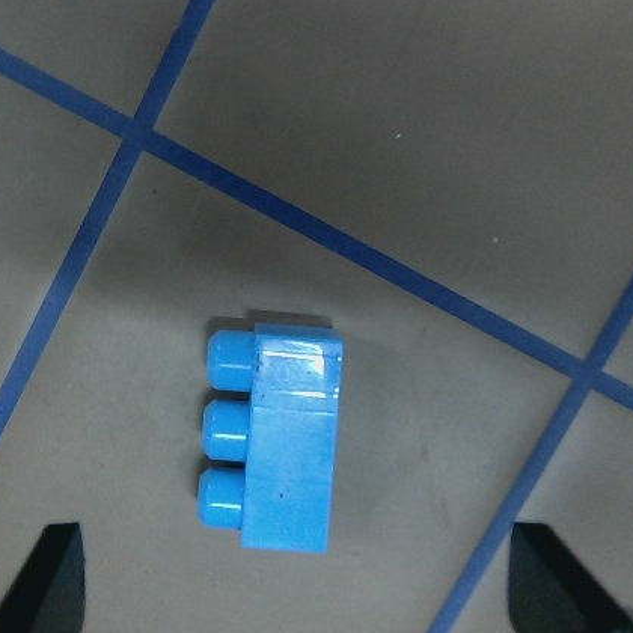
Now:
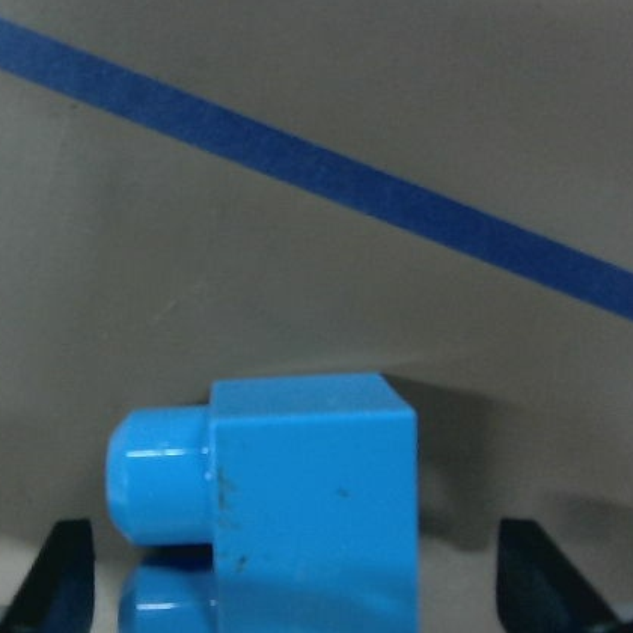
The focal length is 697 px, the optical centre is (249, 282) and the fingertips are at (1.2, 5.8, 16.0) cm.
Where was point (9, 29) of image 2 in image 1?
[181, 149]
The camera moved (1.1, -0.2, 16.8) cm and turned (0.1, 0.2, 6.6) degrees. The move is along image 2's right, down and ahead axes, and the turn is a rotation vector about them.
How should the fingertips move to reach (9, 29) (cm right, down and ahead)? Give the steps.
Same point in image 1: (181, 149)
Lens distortion: small
With the camera's turn undone = (181, 149) rotated by (-0.1, -0.2, -6.6) degrees = (164, 159)
Shift in x = 164 − 9 = 155 px
Pixels from centre = 164 − 249 = -85 px
Depth = (focal length × move right − pixels from centre × move ahead) / shift = (697 × 1.1 − (-85) × 16.8) / 155 = (766.7 − (-1428)) / 155 = 2194.7 / 155 = 14.2 cm
Right of the camera = (x − centre x) × depth / focal length = (9 − 249) × 14.2 / 697 = -4.9 cm
Down from the camera = (y − centre y) × depth / focal length = (29 − 282) × 14.2 / 697 = -5.2 cm
Offset = (right, down, depth) − fingertips = (-4.9, -5.2, 14.2) − (1.2, 5.8, 16.0) = (-6.1, -11.0, -1.8) cm
Would closing now pinch that exact spot? no
